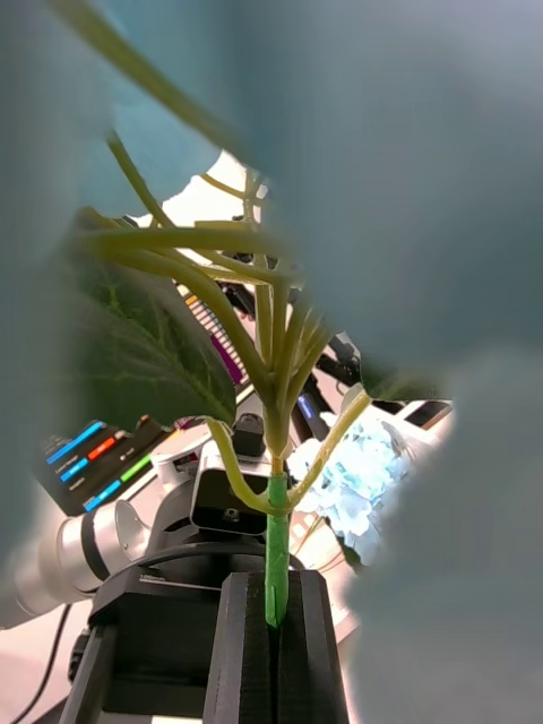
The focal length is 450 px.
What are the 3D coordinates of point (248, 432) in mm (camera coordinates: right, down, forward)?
(-9, 35, 224)

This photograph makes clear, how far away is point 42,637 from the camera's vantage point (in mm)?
2348

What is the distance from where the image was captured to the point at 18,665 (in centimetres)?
234.3

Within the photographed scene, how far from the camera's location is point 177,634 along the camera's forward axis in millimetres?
206

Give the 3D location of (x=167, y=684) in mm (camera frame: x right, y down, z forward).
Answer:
(-47, 153, 210)

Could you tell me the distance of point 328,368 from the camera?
3.712 ft

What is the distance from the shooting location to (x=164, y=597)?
0.202 meters

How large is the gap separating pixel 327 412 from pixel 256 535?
0.863 m

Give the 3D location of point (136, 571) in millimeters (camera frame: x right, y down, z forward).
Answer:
(-64, 103, 218)

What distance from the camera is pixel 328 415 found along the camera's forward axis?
1.077 metres

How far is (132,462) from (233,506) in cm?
172.2

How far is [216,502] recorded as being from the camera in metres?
0.225

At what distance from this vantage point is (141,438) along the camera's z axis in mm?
1877

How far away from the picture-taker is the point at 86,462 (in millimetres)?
1747

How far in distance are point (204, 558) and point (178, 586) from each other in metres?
0.020
